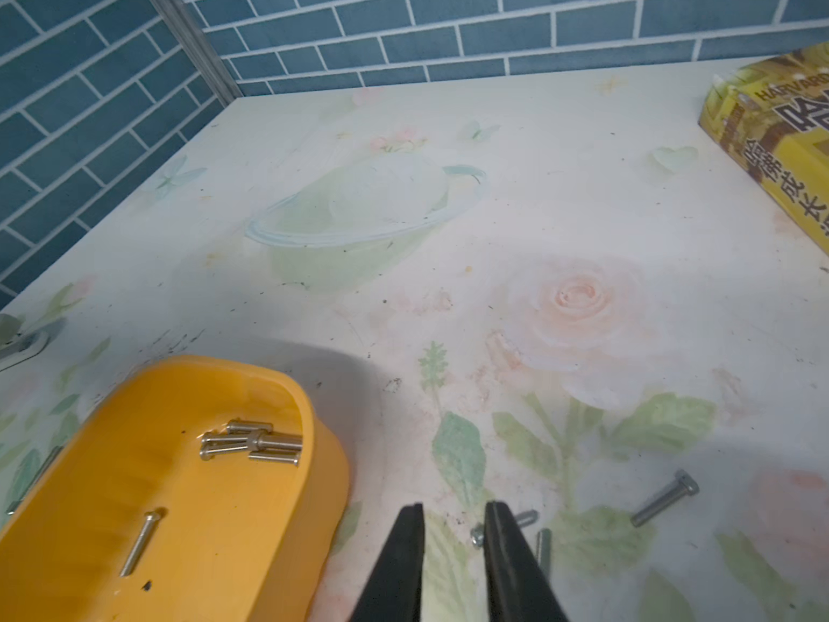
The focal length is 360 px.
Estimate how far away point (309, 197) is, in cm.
42.8
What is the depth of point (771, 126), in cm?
25.5
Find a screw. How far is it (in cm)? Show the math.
Location: (684, 486)
Edges: (647, 522), (691, 478)
Apparent size = √((691 − 647)² + (522 − 478)²) = 62 px
Real size ≈ 3.1 cm
Distance from the camera = focal length × real size ÷ apparent size = 360 × 3.1 ÷ 62 = 18.0 cm
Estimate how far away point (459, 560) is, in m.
0.189
